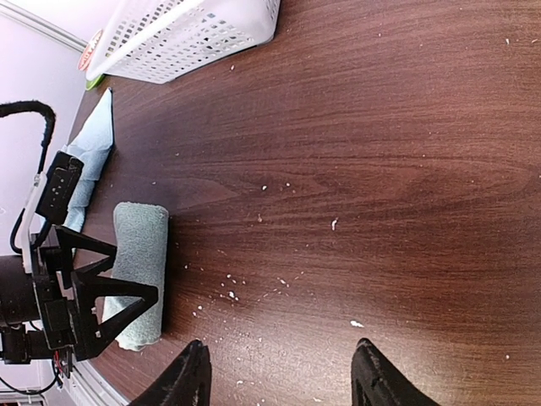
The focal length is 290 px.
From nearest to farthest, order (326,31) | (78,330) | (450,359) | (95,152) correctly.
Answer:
(450,359) < (78,330) < (326,31) < (95,152)

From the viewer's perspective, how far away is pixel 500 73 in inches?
5.63

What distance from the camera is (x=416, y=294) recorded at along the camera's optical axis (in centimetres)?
15.2

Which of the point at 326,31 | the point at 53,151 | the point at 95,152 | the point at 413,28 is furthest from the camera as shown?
the point at 53,151

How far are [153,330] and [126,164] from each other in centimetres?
24.1

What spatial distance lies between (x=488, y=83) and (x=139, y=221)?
0.31 metres

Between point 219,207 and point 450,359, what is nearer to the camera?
point 450,359

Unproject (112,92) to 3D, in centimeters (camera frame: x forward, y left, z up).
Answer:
(48.6, 32.8, 21.9)

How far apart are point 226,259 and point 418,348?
16.1 centimetres

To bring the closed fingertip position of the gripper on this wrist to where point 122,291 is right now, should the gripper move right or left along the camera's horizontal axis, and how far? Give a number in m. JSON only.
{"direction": "left", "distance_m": 0.116}

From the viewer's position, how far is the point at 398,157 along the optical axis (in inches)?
6.95

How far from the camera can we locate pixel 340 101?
0.685ft

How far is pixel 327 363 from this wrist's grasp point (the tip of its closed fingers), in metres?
0.10

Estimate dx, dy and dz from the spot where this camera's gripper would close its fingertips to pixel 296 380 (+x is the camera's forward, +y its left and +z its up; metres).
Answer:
(0.086, -0.014, -0.074)

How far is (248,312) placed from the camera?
8.38 inches

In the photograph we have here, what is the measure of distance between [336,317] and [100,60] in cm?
39.4

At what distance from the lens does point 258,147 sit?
24.2 cm

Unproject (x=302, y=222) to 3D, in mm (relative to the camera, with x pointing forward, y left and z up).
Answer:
(205, -20, -15)

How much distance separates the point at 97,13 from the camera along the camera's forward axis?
1.759 feet

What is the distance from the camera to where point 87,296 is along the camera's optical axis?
15.9cm

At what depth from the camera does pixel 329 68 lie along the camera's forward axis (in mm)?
221

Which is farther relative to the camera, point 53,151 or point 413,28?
point 53,151

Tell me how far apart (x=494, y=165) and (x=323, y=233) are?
12.4 cm

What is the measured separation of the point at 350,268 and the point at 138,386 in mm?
295

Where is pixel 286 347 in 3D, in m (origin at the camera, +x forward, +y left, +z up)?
(0.189, -0.008, -0.105)

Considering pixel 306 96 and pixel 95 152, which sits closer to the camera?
pixel 306 96

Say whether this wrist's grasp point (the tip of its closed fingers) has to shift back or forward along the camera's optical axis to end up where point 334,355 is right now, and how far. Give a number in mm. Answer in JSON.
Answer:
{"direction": "forward", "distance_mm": 78}
